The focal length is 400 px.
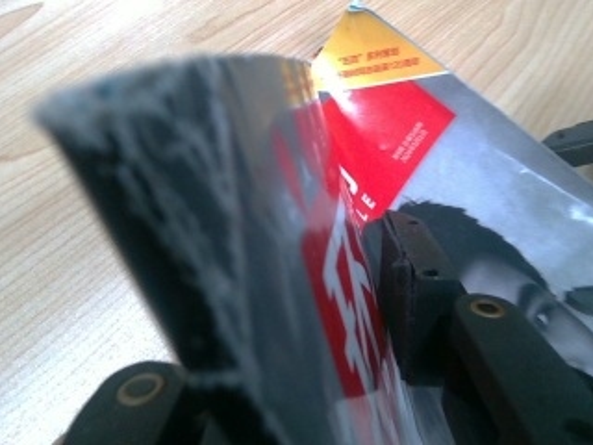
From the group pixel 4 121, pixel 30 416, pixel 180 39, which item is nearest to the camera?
pixel 30 416

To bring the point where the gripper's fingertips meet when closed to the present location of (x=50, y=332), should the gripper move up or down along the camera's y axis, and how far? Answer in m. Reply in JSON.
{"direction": "down", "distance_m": 0.029}

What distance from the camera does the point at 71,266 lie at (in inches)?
5.65

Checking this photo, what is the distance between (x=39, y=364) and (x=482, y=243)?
6.63 inches

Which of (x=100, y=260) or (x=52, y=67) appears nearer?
(x=100, y=260)

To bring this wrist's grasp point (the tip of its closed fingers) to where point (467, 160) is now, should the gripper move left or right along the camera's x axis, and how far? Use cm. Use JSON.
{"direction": "right", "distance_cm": 5.9}

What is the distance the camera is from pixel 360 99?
0.172 metres

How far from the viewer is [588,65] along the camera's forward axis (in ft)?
0.727

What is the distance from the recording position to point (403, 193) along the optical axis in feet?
0.554

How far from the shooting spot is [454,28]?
0.213m

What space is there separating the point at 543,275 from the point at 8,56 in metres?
0.238

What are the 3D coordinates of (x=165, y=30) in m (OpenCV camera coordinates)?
(-0.059, -0.086, 0.184)

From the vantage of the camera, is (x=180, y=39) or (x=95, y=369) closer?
(x=95, y=369)

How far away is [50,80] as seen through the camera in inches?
6.56

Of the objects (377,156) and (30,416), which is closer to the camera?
(30,416)

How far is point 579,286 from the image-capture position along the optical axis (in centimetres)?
16.3

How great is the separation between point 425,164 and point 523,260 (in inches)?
2.32

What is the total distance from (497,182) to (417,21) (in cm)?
10.1

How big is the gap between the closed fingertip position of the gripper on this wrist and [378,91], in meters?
0.089

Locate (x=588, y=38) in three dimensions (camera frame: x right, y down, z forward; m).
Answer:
(0.175, -0.111, 0.230)

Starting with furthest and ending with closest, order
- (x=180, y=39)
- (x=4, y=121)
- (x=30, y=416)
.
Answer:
(x=180, y=39)
(x=4, y=121)
(x=30, y=416)

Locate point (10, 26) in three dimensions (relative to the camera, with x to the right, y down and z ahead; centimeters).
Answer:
(-11.8, -8.1, 17.2)

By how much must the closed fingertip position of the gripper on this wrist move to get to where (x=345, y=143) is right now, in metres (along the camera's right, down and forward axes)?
(0.005, -0.041, 0.057)

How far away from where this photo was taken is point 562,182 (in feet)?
0.559

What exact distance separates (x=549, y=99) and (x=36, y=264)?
0.248 meters

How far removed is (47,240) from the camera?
0.145 m

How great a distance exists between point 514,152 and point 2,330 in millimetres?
204
